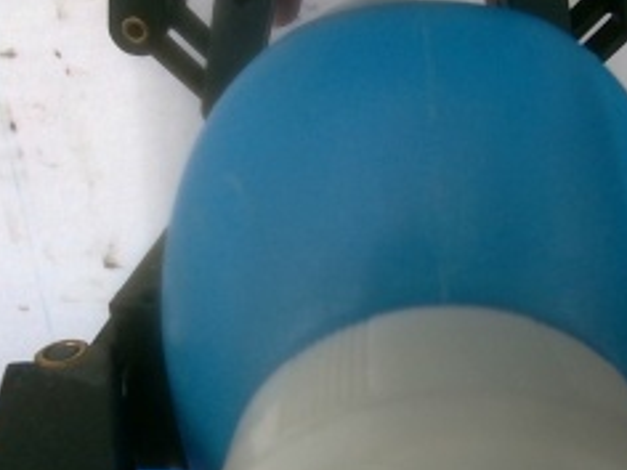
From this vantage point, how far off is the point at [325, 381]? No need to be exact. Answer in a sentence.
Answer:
The camera is 64 millimetres from the point at [325, 381].
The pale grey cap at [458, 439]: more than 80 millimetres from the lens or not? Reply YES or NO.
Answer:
NO
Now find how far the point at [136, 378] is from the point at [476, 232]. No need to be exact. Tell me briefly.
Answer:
Looks like 58 millimetres.
